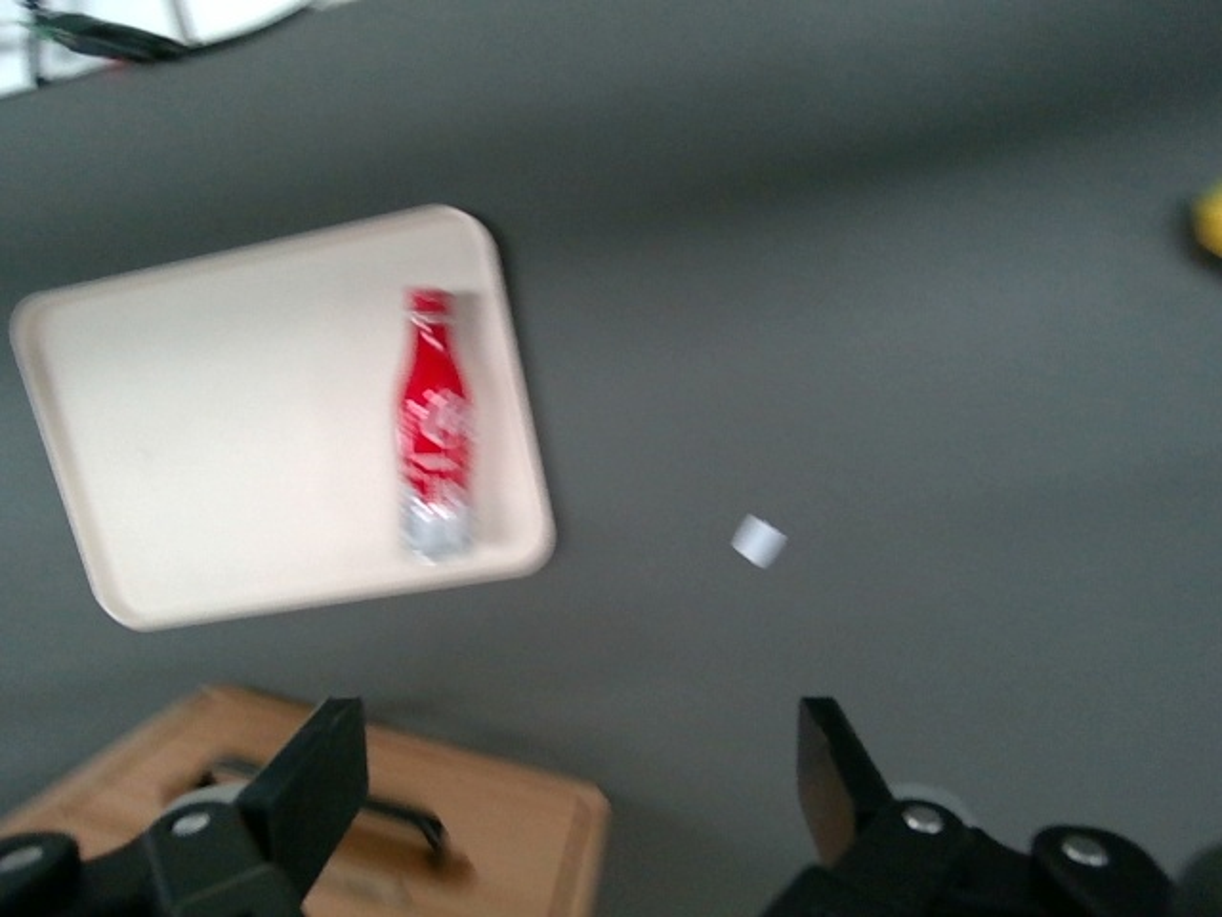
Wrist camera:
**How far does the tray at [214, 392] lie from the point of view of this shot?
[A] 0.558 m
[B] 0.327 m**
[A] 0.558 m

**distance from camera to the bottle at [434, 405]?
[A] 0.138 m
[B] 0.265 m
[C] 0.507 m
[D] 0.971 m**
[C] 0.507 m

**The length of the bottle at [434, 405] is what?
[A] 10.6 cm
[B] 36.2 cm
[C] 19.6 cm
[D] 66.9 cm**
[C] 19.6 cm

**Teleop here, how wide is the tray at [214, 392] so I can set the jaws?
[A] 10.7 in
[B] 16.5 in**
[A] 10.7 in

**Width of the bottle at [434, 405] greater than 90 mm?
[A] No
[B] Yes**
[A] No

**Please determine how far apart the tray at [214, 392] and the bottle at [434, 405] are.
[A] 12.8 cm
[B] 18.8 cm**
[B] 18.8 cm

